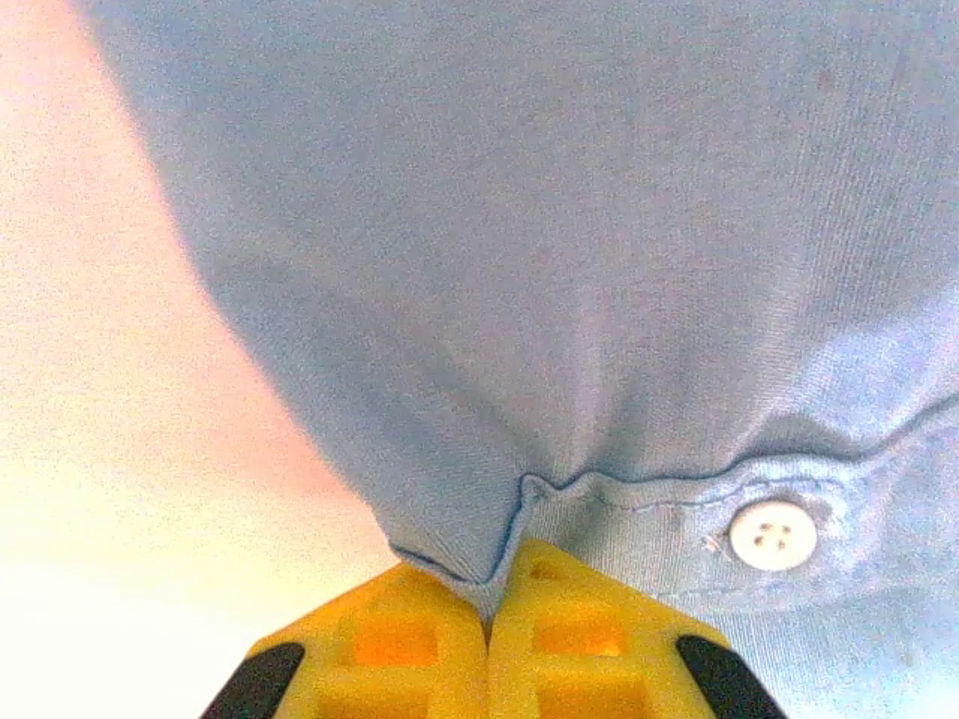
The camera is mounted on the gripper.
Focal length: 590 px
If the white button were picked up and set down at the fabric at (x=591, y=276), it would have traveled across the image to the left.
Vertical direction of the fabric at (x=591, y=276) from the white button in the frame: up
